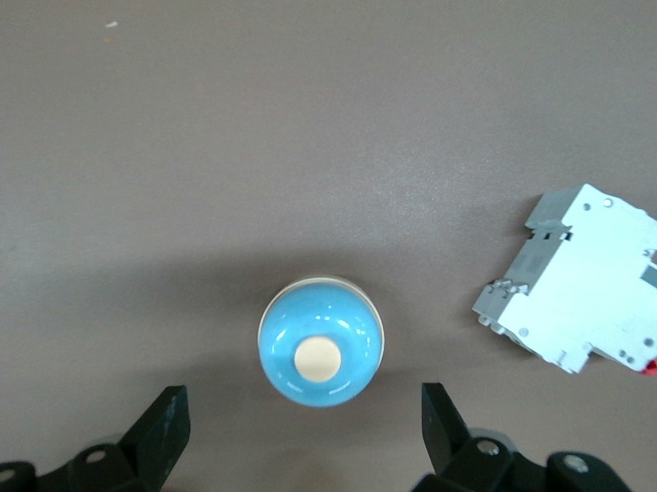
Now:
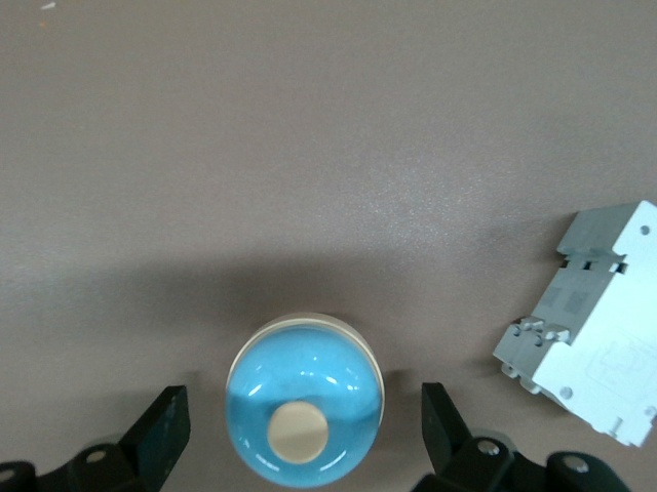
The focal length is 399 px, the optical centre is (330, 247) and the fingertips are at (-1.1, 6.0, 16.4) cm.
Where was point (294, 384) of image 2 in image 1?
[315, 324]
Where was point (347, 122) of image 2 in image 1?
[355, 120]
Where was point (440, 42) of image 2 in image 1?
[432, 53]
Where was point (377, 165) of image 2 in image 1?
[379, 155]
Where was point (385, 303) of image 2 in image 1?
[385, 267]
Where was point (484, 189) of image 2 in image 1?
[466, 175]
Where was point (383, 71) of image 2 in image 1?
[385, 77]
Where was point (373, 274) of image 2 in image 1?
[375, 243]
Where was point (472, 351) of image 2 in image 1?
[455, 306]
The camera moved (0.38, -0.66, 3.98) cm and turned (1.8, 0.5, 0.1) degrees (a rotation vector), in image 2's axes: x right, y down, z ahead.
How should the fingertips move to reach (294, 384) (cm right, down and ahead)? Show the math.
Same point in image 1: (315, 324)
Lens distortion: small
With the camera's turn undone = (315, 324) rotated by (-1.8, -0.5, -0.1) degrees = (312, 337)
Parallax in y = 337 - 384 = -47 px
Pixels from centre = 337 - 247 = 90 px
Depth = (focal length * move down - pixels from centre * move ahead) / parallax = (399 * (-0.66) - 90 * 3.98) / (-47) = (-263.34 - 358.2) / (-47) = -621.54 / (-47) = 13.2 cm
Right of the camera = (x - centre x) * depth / focal length = (294 - 330) * 13.2 / 399 = -1.2 cm
Down from the camera = (y - centre y) * depth / focal length = (384 - 247) * 13.2 / 399 = 4.5 cm
From the fingertips = (right, down, depth) - fingertips = (-1.2, 4.5, 13.2) - (-1.1, 6.0, 16.4) = (-0.1, -1.5, -3.2) cm
Would the fingertips close on that exact spot? maybe
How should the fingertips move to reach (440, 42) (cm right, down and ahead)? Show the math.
Same point in image 1: (432, 53)
Lens distortion: small
With the camera's turn undone = (432, 53) rotated by (-1.8, -0.5, -0.1) degrees = (427, 68)
Parallax in y = 68 - 42 = 26 px
Pixels from centre = 68 - 247 = -179 px
Depth = (focal length * move down - pixels from centre * move ahead) / parallax = (399 * (-0.66) - (-179) * 3.98) / 26 = (-263.34 - (-712.42)) / 26 = 449.08 / 26 = 17.3 cm
Right of the camera = (x - centre x) * depth / focal length = (440 - 330) * 17.3 / 399 = 4.8 cm
Down from the camera = (y - centre y) * depth / focal length = (42 - 247) * 17.3 / 399 = -8.9 cm
From the fingertips = (right, down, depth) - fingertips = (4.8, -8.9, 17.3) - (-1.1, 6.0, 16.4) = (5.9, -14.9, 0.9) cm
Would the fingertips close on that exact spot? no
